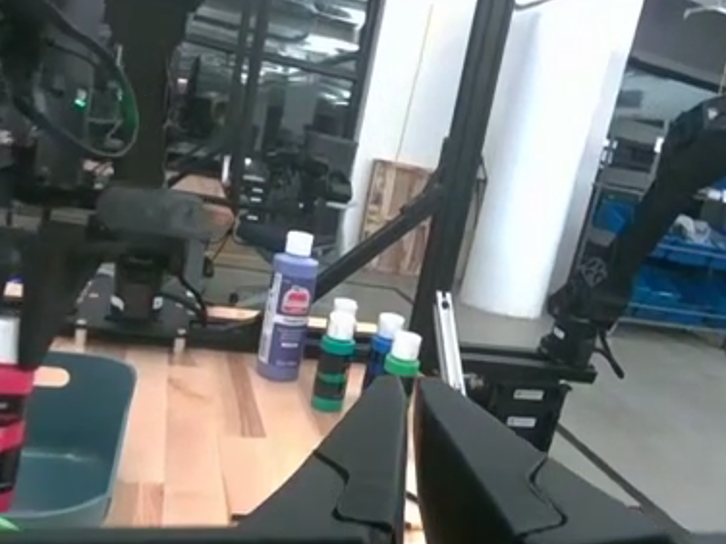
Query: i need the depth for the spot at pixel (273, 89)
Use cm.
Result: 381.0 cm
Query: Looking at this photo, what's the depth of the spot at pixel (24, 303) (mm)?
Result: 308 mm
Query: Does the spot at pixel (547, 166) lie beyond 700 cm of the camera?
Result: no
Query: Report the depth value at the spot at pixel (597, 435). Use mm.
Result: 2768 mm
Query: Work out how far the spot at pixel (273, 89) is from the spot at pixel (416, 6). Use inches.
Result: 40.0 in
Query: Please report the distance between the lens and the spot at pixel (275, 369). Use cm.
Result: 70.1 cm
